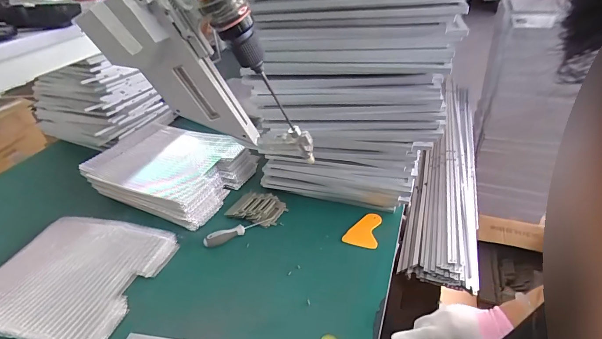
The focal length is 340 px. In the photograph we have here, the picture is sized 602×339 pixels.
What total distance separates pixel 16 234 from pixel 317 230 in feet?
3.065

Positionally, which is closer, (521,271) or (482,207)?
(521,271)

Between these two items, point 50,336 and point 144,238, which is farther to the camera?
point 144,238

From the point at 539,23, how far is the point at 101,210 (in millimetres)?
1725

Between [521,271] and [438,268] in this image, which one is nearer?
[438,268]

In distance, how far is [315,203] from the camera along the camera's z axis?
2.667 feet

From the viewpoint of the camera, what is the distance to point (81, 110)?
102.7 cm

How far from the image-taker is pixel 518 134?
4.459 ft

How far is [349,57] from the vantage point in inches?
21.88

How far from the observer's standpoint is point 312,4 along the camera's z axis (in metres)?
0.510

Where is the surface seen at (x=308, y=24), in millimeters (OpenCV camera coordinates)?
(12, -235, 544)

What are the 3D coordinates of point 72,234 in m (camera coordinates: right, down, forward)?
(-0.499, 0.142, 0.735)

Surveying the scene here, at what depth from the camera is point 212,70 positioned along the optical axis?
0.328 meters

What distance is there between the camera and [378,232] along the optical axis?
719 mm

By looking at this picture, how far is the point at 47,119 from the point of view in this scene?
1112 mm

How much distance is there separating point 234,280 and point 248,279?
0.086 feet

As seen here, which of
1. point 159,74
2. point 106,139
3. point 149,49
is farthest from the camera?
point 106,139

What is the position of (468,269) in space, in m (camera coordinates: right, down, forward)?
(0.389, 0.232, 0.782)

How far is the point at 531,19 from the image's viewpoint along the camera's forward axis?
4.107ft

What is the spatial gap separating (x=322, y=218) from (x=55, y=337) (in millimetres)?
523

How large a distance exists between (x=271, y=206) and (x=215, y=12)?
1.807ft

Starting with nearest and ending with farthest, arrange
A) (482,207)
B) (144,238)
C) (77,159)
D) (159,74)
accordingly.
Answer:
(159,74)
(144,238)
(77,159)
(482,207)

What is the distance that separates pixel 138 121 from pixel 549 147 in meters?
1.538
